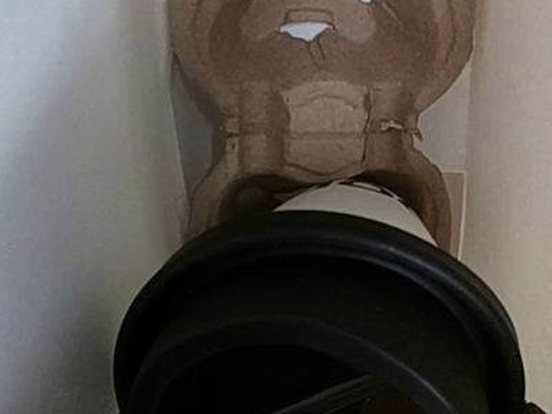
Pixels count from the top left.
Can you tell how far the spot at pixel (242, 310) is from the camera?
7.3 cm.
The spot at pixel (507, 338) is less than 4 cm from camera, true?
No.
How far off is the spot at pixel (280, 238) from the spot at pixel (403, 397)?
3.4 cm.
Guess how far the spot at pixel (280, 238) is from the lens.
8.0 cm.
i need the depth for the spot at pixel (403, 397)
7.4 cm.
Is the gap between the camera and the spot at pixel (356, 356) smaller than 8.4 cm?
Yes.
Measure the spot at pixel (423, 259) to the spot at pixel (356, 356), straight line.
2.1 cm.
